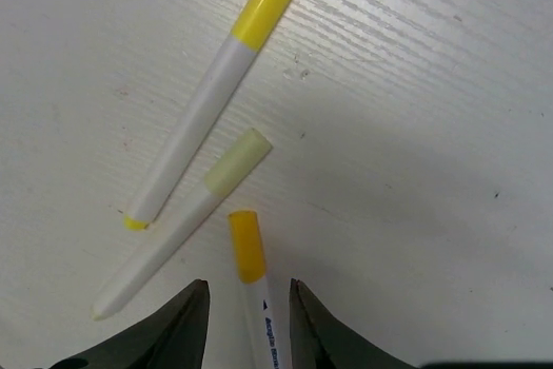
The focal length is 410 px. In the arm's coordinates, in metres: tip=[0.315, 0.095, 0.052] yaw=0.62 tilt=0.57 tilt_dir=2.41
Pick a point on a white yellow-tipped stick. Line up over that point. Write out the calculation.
White yellow-tipped stick: pixel (267, 5)
Where the gripper would land: (263, 254)
Gap right in the picture ~ 0.002 m
Gap up in the picture ~ 0.097 m
Picture right, in the arm's axes = (cos(yaw), sin(yaw)) = (cos(0.62), sin(0.62)) = (0.814, 0.581)
Picture up, in the arm's axes = (-sin(yaw), cos(yaw)) = (-0.581, 0.814)
Move = gap right * picture right + gap up * picture up = 0.002 * (0.814, 0.581) + 0.097 * (-0.581, 0.814) = (-0.055, 0.080) m
New position = tip + move = (0.315, 0.095) + (-0.055, 0.080) = (0.260, 0.175) m
Distance to move = sqrt((-0.055)**2 + 0.080**2) = 0.097 m
Already lined up (within 0.02 m)? 0.097 >= 0.02, so no
